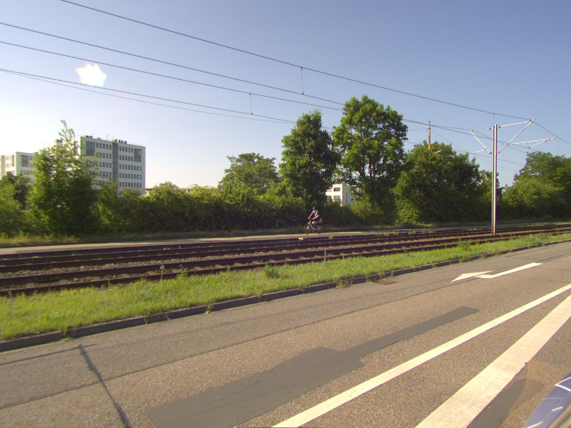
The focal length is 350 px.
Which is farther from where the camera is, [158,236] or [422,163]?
[422,163]

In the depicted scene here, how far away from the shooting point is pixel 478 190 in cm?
4243

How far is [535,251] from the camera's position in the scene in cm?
1332

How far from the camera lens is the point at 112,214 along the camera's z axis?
1981cm

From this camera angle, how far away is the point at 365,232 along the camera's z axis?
2483 cm

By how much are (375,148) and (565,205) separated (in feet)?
172

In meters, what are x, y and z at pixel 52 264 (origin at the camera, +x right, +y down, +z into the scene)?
(-6.70, 1.39, 10.17)

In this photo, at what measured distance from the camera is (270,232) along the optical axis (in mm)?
24455

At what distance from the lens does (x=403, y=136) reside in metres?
32.7

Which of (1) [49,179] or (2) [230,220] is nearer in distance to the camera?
(1) [49,179]

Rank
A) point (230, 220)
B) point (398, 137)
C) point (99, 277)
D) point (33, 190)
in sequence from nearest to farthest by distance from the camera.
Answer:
point (99, 277) → point (33, 190) → point (230, 220) → point (398, 137)

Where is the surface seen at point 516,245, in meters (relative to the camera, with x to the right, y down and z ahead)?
(9.37, 1.23, 14.48)

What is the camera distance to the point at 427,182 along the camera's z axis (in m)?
39.7

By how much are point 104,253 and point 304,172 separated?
698 inches

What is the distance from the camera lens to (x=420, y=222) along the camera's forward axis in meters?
36.9

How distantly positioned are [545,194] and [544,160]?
10863 millimetres

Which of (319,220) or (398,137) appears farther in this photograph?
(398,137)

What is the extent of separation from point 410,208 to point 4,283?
118ft

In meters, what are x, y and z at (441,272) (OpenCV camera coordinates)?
(3.91, 1.42, 8.96)

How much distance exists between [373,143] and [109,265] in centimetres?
2485

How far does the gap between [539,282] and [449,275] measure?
1783 mm

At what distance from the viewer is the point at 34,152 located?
17.8 metres

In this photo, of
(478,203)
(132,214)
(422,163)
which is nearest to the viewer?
(132,214)
